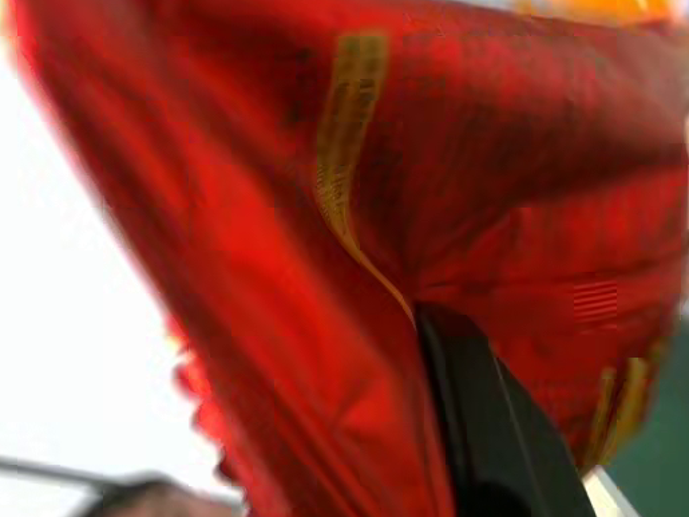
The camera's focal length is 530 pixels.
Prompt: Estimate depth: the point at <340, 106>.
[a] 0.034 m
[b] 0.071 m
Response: b

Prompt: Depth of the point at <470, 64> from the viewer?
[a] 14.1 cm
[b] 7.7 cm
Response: b

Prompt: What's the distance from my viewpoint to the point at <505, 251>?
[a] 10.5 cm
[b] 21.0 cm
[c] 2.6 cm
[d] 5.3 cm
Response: a

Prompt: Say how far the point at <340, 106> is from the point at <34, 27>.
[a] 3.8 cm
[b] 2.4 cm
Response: a

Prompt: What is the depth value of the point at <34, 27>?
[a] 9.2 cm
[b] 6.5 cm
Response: b

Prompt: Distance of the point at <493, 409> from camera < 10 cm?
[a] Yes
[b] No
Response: a

